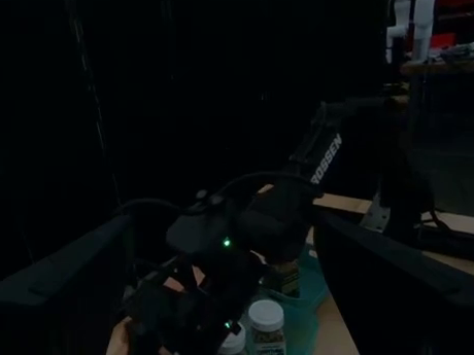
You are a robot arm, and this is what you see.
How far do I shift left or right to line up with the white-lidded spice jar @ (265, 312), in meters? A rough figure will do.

0.08 meters to the right

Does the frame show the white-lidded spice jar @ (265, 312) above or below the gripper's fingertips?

below

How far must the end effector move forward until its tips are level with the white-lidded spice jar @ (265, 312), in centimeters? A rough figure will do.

25 centimeters

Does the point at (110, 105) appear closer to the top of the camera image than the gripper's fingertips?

yes

